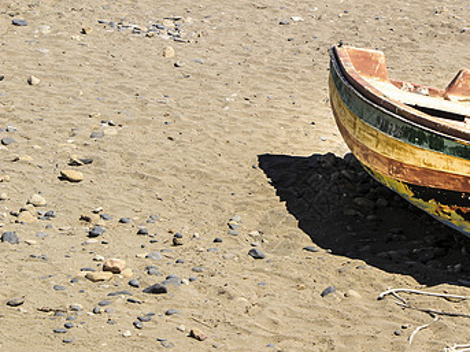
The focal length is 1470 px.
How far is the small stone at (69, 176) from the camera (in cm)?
1247.3
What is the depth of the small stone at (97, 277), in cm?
968.0
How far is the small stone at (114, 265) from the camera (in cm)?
993.4
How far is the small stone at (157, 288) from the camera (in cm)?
960.9
